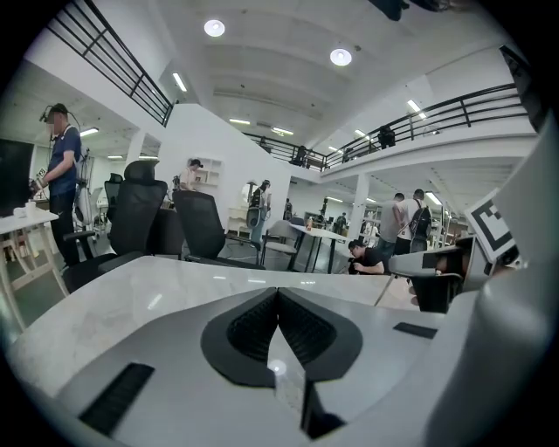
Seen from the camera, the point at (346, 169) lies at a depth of 3.58m.
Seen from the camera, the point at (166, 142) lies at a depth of 2.64m.
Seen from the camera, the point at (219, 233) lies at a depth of 0.97m.
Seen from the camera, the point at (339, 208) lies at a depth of 5.91m.
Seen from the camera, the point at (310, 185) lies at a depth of 5.77m.
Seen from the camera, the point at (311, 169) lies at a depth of 5.11m.
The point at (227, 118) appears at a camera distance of 6.05m.
